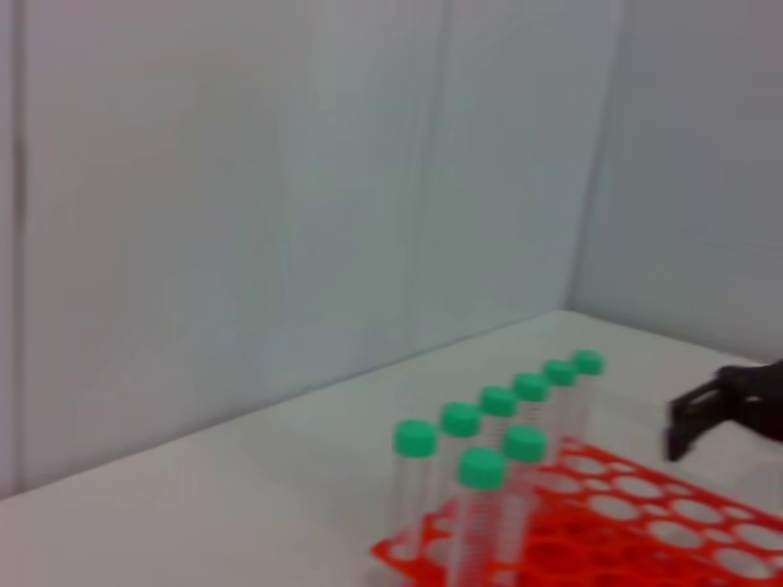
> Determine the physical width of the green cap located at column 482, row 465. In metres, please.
That'd be about 0.021 m.
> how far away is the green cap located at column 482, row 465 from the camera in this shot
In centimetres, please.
Depth: 33.1 cm.
